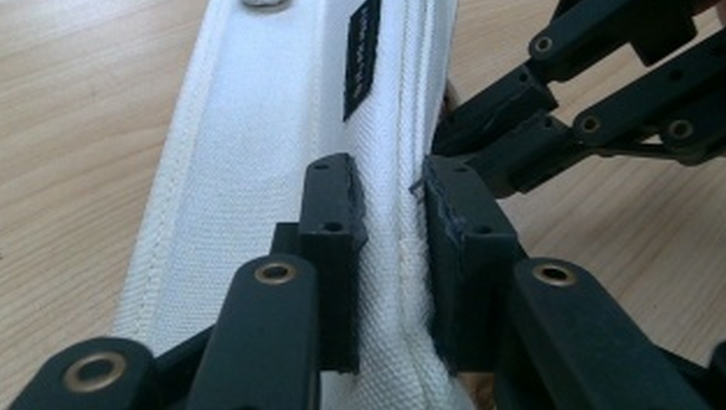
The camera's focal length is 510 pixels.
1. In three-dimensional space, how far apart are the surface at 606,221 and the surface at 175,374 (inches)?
approx. 7.9 in
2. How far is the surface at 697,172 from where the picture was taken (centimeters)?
approx. 24.5 cm
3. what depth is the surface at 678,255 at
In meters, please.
approx. 0.216 m
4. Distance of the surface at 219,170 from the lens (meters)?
approx. 0.182 m
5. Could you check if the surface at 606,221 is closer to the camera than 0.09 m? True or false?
false
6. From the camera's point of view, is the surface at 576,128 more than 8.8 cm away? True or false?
true
